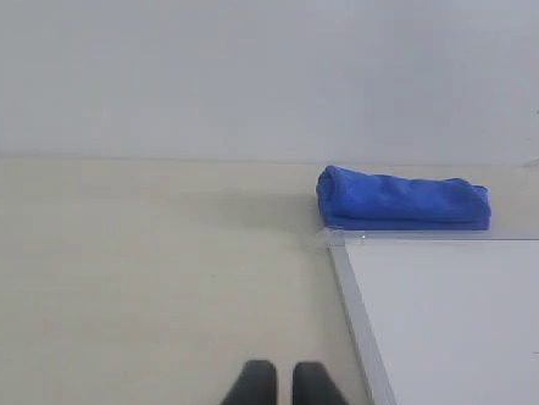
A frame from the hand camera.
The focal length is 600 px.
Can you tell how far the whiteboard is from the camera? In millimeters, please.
426 mm.
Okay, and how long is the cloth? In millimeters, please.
163 mm.
